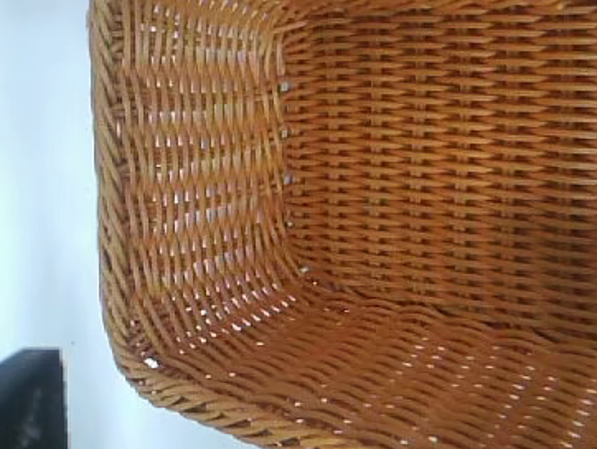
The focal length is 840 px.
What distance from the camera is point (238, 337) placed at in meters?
0.35

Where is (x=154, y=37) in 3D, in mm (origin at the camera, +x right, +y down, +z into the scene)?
(-57, -75, 340)

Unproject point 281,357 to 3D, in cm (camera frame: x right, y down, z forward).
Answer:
(-0.7, 5.2, 33.5)

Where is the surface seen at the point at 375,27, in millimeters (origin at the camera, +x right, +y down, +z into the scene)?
(31, -79, 333)

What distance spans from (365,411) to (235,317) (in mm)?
95

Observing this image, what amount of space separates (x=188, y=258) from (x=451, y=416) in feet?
0.46

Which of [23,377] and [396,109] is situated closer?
[23,377]

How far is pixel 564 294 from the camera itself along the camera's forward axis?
0.951 ft

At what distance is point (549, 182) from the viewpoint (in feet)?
0.95

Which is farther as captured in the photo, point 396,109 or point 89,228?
point 89,228

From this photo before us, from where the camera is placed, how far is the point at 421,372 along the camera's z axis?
299mm

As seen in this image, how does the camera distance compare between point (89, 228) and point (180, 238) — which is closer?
point (180, 238)

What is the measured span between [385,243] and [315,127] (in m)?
0.06

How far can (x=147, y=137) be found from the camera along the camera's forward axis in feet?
1.13

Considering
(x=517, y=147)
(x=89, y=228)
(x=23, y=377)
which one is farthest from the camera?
(x=89, y=228)

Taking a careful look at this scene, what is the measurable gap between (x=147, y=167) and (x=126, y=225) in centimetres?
2.5

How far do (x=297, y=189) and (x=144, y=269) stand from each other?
2.89 inches

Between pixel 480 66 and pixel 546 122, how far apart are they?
1.30 inches

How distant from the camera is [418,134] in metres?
0.33

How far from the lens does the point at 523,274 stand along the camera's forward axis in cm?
30.2

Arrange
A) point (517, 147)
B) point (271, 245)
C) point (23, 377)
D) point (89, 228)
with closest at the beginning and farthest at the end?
point (23, 377)
point (517, 147)
point (271, 245)
point (89, 228)

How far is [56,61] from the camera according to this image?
1.641ft

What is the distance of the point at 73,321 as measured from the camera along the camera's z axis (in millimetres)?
518
